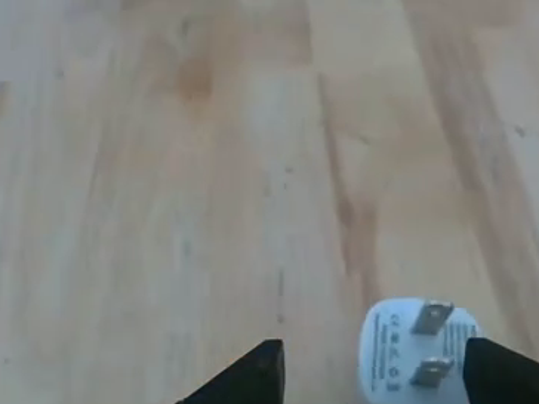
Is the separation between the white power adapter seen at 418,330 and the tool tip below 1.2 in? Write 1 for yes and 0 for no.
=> 1
